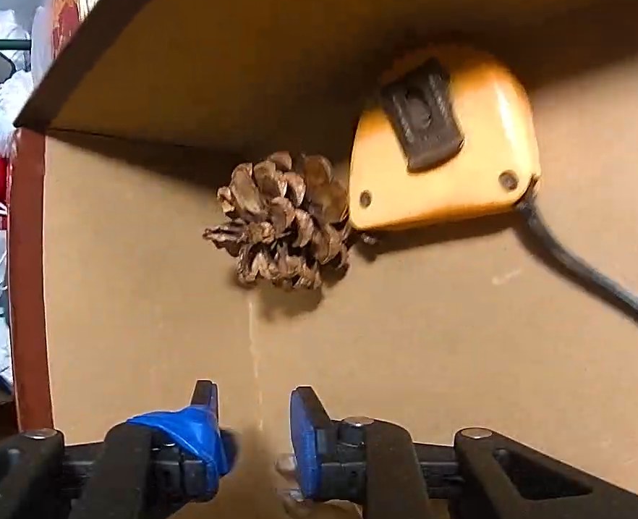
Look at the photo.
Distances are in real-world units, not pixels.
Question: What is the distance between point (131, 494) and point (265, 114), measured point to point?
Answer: About 16.2 centimeters.

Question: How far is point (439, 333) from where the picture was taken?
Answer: About 17.8 centimeters.

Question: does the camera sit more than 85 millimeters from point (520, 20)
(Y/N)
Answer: Y.

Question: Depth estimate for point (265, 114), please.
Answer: About 20.4 centimeters.

